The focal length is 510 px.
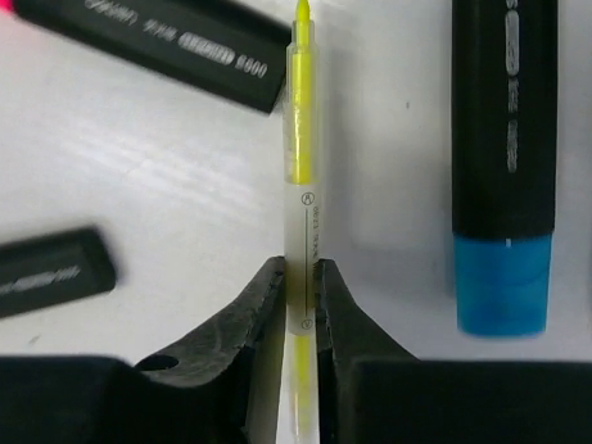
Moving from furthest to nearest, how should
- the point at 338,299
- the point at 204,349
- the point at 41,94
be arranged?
the point at 41,94 > the point at 338,299 > the point at 204,349

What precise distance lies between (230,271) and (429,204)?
0.225ft

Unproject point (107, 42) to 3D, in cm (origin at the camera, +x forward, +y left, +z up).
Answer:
(13.2, 4.9, 4.7)

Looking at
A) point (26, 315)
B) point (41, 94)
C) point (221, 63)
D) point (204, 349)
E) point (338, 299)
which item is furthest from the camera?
point (26, 315)

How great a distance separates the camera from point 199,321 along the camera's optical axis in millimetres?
181

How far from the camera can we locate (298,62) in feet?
0.39

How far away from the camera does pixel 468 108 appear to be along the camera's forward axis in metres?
0.12

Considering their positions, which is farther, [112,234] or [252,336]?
[112,234]

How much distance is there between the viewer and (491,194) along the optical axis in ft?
0.43

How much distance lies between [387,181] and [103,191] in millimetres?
91

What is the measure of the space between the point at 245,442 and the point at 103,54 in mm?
122

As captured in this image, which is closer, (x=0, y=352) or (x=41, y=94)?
(x=41, y=94)

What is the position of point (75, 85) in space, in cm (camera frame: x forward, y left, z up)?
(15.3, 6.6, 4.1)

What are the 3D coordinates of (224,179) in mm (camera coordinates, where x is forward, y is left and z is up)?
(157, 22, 13)

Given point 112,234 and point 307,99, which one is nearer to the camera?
point 307,99

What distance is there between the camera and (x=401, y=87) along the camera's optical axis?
0.451 feet

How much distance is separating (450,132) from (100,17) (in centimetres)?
9.8

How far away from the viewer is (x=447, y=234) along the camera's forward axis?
152 mm

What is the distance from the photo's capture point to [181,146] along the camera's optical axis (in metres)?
0.15

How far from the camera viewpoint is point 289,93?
0.12 metres

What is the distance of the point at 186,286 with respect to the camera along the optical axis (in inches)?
6.91

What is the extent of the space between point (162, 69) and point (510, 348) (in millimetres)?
138

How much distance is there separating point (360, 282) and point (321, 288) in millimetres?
49
